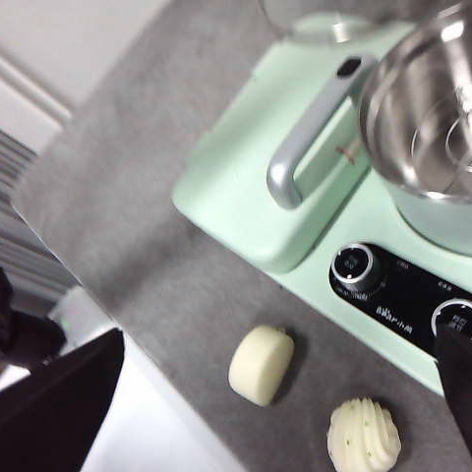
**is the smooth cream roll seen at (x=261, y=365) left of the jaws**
Yes

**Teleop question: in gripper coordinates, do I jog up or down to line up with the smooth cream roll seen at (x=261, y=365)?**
Down

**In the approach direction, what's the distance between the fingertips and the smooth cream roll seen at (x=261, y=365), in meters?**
0.200 meters

